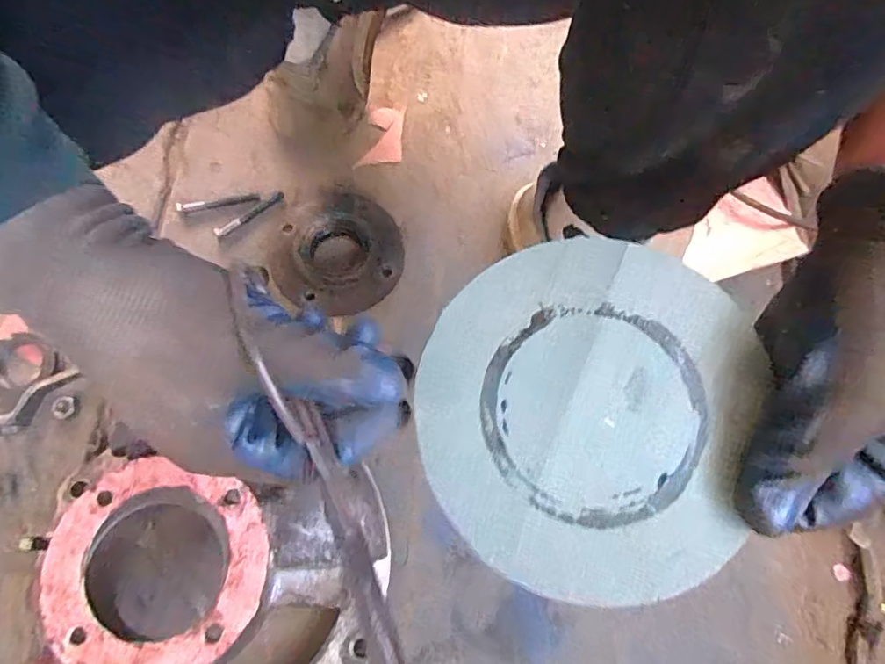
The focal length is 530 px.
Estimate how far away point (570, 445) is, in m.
0.23
